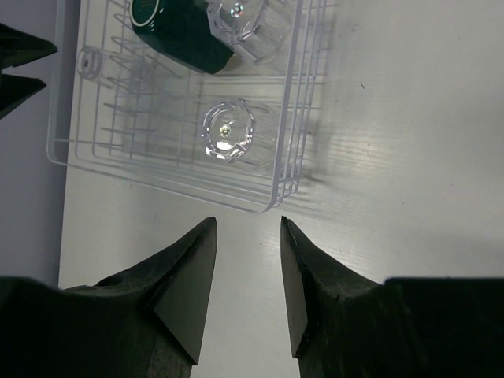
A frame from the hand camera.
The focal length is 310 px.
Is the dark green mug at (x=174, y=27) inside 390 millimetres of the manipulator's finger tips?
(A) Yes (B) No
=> A
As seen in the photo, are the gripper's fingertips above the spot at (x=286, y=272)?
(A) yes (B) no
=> A
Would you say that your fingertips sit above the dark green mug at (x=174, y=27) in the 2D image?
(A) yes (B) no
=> B
